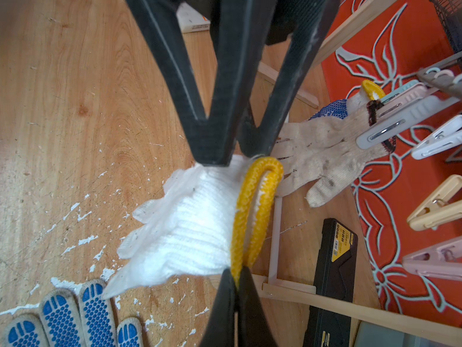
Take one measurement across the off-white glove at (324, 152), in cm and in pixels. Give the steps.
Real span ≈ 11.7 cm
Opposite edges: (310, 119), (341, 190)
Span in pixels = √((341 - 310)² + (190 - 119)²) = 77 px
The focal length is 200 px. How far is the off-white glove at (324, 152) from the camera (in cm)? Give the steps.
Depth = focal length × real span / span in pixels = 200 × 11.7 / 77 = 30.4 cm
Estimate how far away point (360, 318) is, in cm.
19.9
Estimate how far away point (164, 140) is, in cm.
32.2
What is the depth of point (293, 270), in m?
0.381
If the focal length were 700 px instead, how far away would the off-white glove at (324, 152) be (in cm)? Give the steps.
Depth = focal length × real span / span in pixels = 700 × 11.7 / 77 = 106.4 cm
